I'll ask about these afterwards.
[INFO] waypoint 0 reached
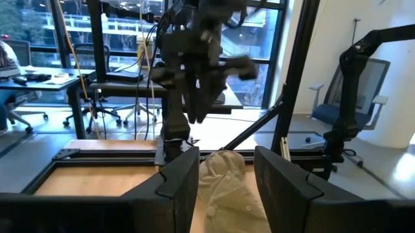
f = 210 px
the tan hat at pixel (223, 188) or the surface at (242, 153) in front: the tan hat at pixel (223, 188)
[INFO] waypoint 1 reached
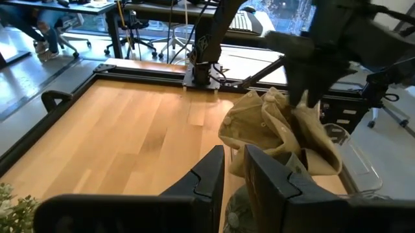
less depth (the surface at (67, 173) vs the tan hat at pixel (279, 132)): the tan hat at pixel (279, 132)
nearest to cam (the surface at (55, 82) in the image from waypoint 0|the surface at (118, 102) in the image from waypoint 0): the surface at (55, 82) in the image from waypoint 0
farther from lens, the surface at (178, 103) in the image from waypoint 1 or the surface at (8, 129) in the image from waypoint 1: the surface at (8, 129) in the image from waypoint 1
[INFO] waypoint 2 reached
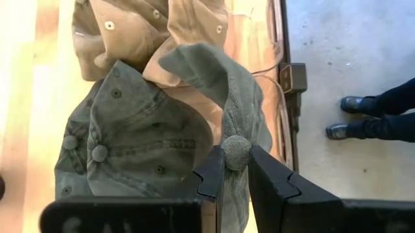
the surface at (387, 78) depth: 4 ft
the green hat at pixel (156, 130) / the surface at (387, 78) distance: 4 ft
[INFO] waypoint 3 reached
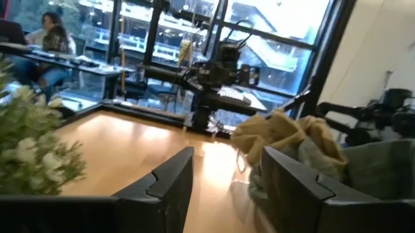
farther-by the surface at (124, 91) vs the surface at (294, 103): 6 ft
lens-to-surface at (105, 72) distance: 6 ft
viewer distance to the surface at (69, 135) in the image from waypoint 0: 8 ft
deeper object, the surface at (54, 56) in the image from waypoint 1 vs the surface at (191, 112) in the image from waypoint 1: the surface at (54, 56) in the image from waypoint 1
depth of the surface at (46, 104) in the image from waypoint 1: 2 ft
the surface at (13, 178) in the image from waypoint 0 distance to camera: 6 ft
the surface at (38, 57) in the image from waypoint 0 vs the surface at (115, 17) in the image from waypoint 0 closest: the surface at (115, 17) in the image from waypoint 0
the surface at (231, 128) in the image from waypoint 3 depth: 3 ft
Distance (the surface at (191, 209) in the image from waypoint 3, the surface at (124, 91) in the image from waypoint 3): 8 ft
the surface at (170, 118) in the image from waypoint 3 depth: 3 ft
